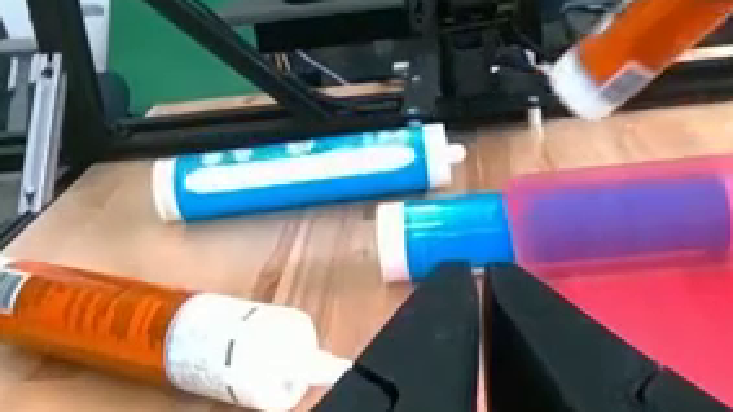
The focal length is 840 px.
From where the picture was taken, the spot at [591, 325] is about 8.5cm away.
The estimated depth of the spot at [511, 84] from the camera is 75.3cm.
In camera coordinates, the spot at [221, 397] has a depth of 40.1cm.
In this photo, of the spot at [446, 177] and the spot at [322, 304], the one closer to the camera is the spot at [322, 304].
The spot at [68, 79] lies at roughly 76.6cm from the camera.
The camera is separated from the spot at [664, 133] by 67.0cm.
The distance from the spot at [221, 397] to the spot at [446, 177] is 27.0cm.
